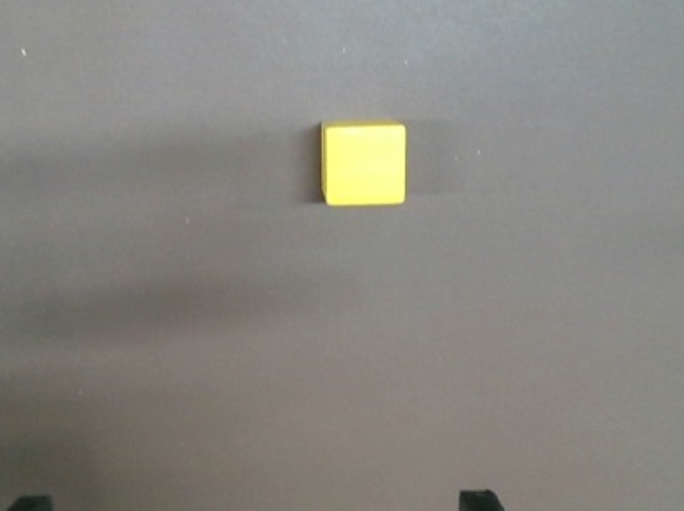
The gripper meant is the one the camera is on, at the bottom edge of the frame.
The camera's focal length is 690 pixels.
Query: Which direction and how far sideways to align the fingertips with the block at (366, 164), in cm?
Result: Right by 5 cm.
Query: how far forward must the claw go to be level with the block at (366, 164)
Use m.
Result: 0.28 m.
